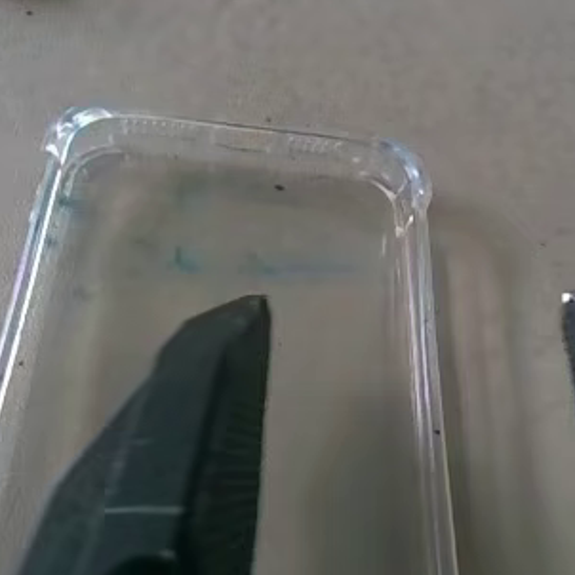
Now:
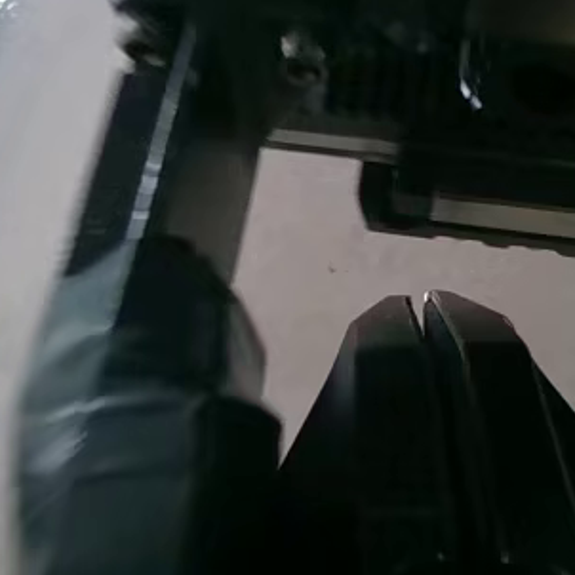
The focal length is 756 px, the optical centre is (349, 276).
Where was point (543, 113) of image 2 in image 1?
out of view
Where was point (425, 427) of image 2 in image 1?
on the gripper
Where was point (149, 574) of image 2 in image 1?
on the gripper
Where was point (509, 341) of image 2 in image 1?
on the gripper
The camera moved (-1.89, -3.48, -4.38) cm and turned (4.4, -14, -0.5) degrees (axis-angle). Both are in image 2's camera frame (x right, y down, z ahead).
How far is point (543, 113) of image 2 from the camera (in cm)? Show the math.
In image 1: out of view, so can't triangulate
Estimated depth ≈ 8.9 cm
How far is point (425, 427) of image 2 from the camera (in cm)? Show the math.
In image 1: it moves with the camera, so can't triangulate
Estimated depth ≈ 7.0 cm
